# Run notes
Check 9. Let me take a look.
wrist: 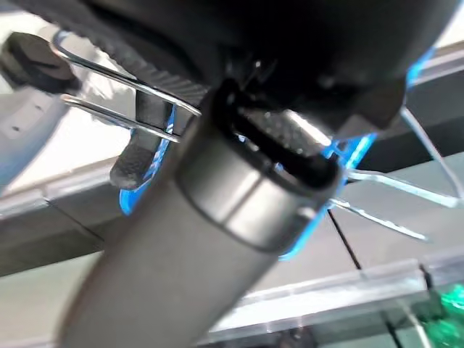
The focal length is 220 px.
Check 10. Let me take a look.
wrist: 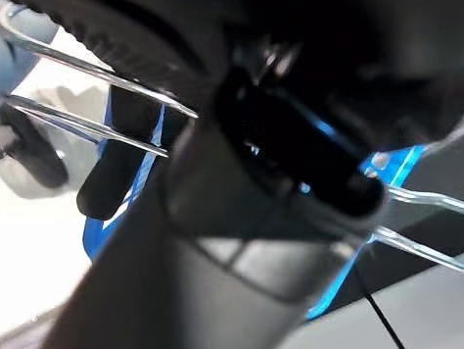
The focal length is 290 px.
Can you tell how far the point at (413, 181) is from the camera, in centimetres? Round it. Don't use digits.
Fifty-three centimetres

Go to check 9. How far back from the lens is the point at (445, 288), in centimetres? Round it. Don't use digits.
Twenty-nine centimetres

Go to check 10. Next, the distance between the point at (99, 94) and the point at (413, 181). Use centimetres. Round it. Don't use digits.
Fifty-seven centimetres

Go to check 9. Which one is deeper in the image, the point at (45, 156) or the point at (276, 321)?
The point at (45, 156)

